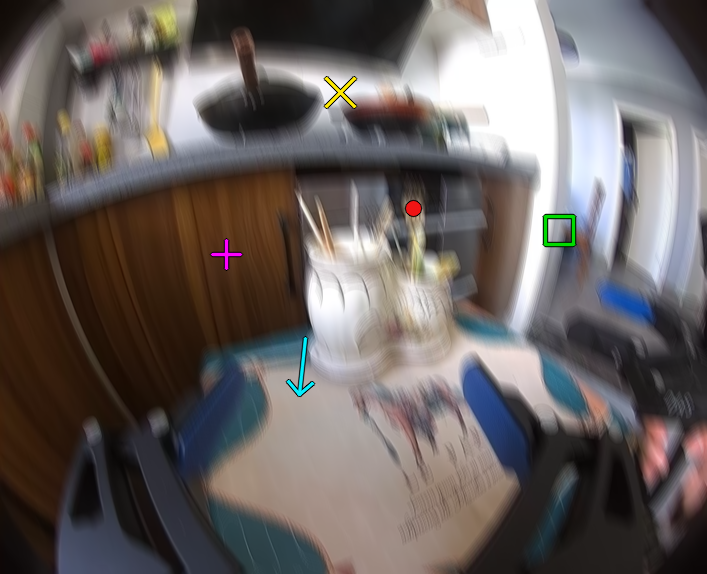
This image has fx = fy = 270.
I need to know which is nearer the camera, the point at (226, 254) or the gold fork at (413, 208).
The gold fork at (413, 208)
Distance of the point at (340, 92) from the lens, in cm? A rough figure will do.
~92cm
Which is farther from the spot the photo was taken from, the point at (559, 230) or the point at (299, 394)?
The point at (559, 230)
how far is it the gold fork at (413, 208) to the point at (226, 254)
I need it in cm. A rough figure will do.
~31cm
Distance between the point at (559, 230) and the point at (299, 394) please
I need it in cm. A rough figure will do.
~133cm
